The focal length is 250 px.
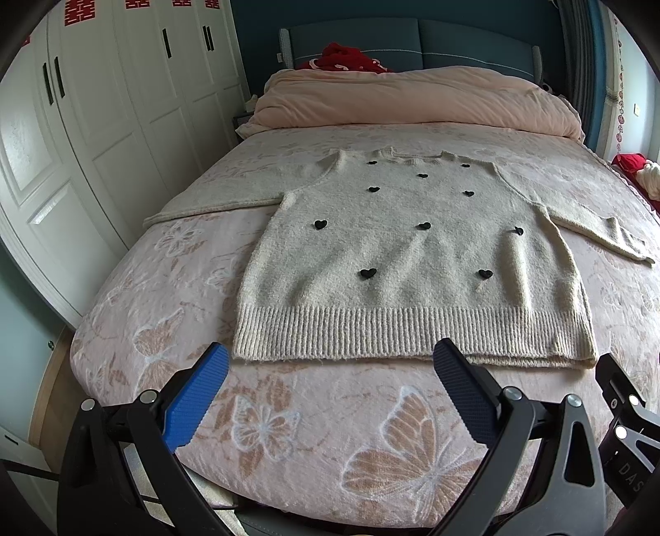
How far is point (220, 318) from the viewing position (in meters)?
0.293

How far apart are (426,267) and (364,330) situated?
12.0cm

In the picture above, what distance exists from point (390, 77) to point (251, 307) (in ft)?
3.574

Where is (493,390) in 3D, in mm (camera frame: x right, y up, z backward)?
(55, -41, -65)

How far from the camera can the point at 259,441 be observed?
18.8cm

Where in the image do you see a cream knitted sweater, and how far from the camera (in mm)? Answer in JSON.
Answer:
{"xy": [412, 256], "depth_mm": 319}

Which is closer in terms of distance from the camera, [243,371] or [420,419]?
[420,419]

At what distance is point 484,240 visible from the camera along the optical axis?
12.81 inches

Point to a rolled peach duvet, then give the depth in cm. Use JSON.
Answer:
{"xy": [412, 98], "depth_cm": 77.7}

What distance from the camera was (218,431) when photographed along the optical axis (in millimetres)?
195

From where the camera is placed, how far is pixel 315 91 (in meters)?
0.836

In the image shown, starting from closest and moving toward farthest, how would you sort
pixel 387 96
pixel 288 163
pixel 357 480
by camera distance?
1. pixel 357 480
2. pixel 288 163
3. pixel 387 96

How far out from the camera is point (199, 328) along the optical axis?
0.932ft

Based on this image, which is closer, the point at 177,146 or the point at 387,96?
the point at 387,96

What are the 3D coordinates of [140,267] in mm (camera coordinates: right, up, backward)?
(-359, 3, -388)

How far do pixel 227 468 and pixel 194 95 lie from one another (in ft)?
5.811

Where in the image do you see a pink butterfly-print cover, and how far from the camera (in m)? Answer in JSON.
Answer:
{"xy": [371, 432], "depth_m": 0.186}

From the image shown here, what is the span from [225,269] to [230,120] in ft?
5.641

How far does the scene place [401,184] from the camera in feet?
1.499

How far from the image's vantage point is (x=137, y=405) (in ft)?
0.183
